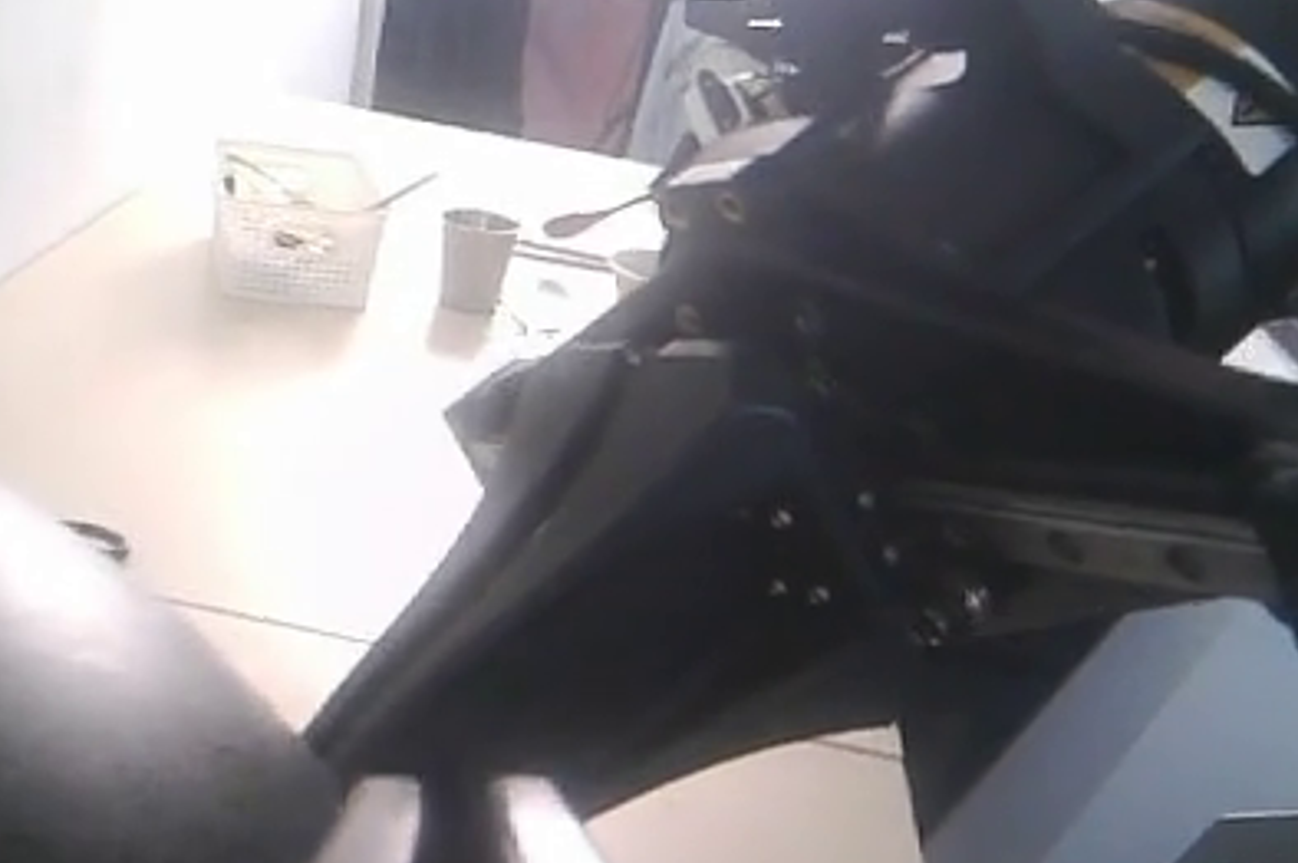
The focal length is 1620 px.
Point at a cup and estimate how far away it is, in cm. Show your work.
Pixel: (476, 255)
Edge pixels: (475, 318), (481, 209)
Apparent size = sqrt((481 - 475)^2 + (318 - 209)^2) = 109 px
Physical size: about 8.5 cm
Depth = focal length * physical size / apparent size = 1620 * 8.5 / 109 = 126.3 cm
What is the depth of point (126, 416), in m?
1.015
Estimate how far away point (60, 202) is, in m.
1.240
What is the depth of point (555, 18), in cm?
297.9
